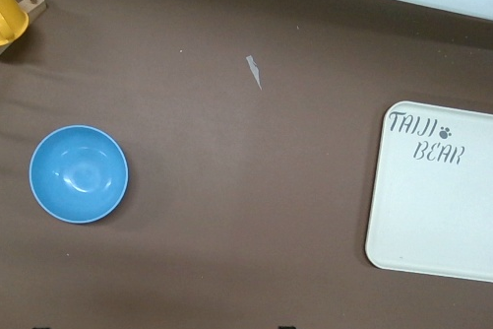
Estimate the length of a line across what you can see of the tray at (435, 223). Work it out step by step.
Actual size ≈ 26.8 cm
Opposite edges: (432, 274), (453, 108)
Size in pixels = √((453 - 432)² + (274 - 108)²) = 167 px
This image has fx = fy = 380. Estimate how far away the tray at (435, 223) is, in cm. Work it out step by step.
Depth = focal length × actual size / size in pixels = 380 × 26.8 / 167 = 61.0 cm
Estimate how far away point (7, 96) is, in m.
0.571
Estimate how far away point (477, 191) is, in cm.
61.0
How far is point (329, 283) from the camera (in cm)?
60.2
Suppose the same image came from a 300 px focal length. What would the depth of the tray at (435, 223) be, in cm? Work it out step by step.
Depth = focal length × actual size / size in pixels = 300 × 26.8 / 167 = 48.1 cm
